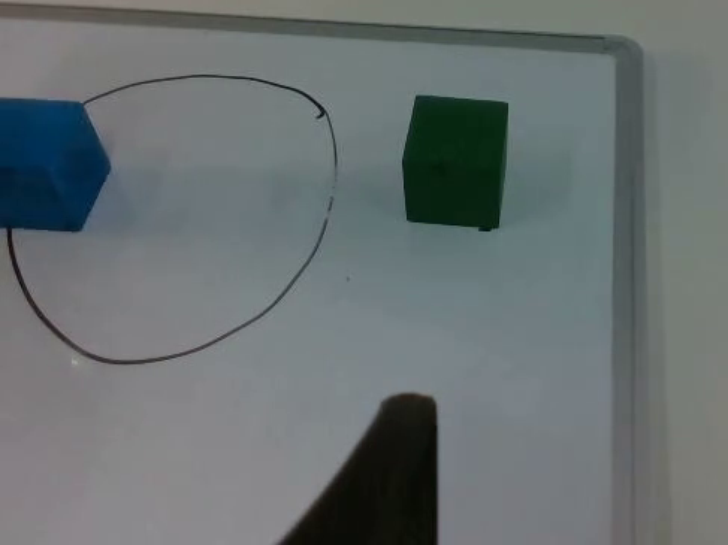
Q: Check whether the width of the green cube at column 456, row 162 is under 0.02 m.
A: No.
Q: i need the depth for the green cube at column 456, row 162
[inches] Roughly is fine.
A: Approx. 18 in.
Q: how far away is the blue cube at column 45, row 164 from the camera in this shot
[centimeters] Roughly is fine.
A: Approx. 45 cm.
